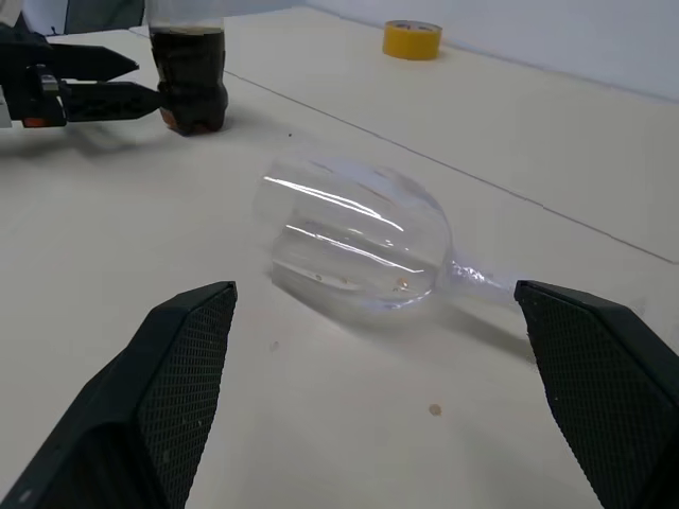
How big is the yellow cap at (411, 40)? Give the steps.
Real size ≈ 8.1 cm
Endpoints: (384, 38), (439, 43)
Size in the image = √((439 − 384)² + (43 − 38)²) = 55 px
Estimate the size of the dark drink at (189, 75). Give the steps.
Real size ≈ 8.0 cm
Endpoints: (187, 29), (192, 133)
Size in the image = √((192 − 187)² + (133 − 29)²) = 104 px
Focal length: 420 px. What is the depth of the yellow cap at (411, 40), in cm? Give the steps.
Distance = focal length × real size ÷ size in the image = 420 × 8.1 ÷ 55 = 61.9 cm
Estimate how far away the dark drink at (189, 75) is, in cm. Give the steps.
Distance = focal length × real size ÷ size in the image = 420 × 8.0 ÷ 104 = 32.3 cm
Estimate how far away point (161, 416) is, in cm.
6.2
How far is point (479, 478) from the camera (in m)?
0.141
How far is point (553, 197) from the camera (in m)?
0.309
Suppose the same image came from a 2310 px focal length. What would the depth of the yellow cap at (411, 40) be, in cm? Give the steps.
Distance = focal length × real size ÷ size in the image = 2310 × 8.1 ÷ 55 = 340.2 cm
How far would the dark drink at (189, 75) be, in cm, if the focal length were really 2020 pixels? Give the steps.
Distance = focal length × real size ÷ size in the image = 2020 × 8.0 ÷ 104 = 155.4 cm
